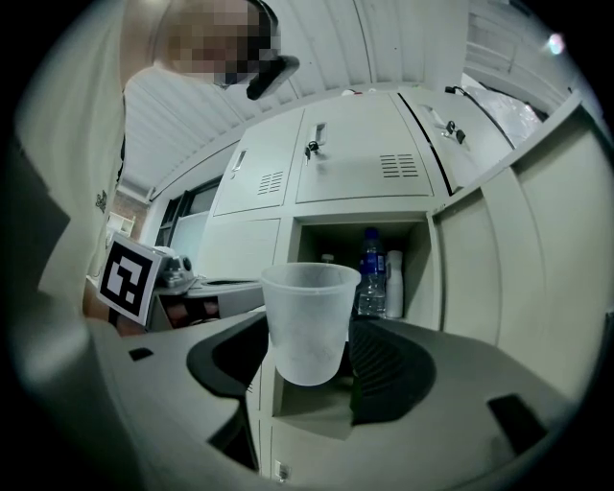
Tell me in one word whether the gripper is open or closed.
Closed
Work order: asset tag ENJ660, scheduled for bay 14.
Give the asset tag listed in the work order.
ENJ660
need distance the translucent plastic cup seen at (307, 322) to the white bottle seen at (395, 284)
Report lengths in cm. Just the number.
40.6
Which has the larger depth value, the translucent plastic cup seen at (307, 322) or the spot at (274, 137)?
spot at (274, 137)
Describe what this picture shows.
A fisheye view shows a frosted plastic cup in front of pale metal lockers, with bottles in an open compartment and a person partly visible at the left.
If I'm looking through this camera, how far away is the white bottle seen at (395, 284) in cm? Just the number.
37.4
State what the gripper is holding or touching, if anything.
It is holding a frosted, translucent plastic cup.
